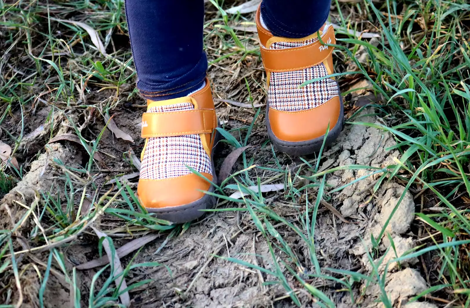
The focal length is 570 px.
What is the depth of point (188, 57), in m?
0.540
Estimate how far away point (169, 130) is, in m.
0.556
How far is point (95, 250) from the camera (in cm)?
52.3
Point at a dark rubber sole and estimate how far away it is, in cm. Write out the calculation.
Location: (191, 206)
Opposite edges: (172, 221), (220, 136)
Apparent size = sqrt((220 - 172)^2 + (221 - 136)^2) = 98 px
Physical size: about 9.0 cm
Distance = focal length * physical size / apparent size = 570 * 9.0 / 98 = 52.3 cm
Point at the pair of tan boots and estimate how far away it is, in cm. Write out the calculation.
Location: (282, 122)
Opposite edges: (139, 191), (331, 63)
Apparent size = sqrt((331 - 139)^2 + (191 - 63)^2) = 231 px
Physical size: about 22.8 cm
Distance = focal length * physical size / apparent size = 570 * 22.8 / 231 = 56.3 cm
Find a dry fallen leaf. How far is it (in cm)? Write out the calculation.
Location: (119, 252)
Opposite edges: (77, 269), (158, 235)
Apparent size = sqrt((158 - 77)^2 + (269 - 235)^2) = 88 px
Physical size: about 8.0 cm
Distance = focal length * physical size / apparent size = 570 * 8.0 / 88 = 51.8 cm
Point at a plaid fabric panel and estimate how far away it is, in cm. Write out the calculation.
Location: (292, 81)
Opposite edges: (269, 81), (338, 89)
Apparent size = sqrt((338 - 269)^2 + (89 - 81)^2) = 69 px
Physical size: about 6.9 cm
Distance = focal length * physical size / apparent size = 570 * 6.9 / 69 = 57.0 cm
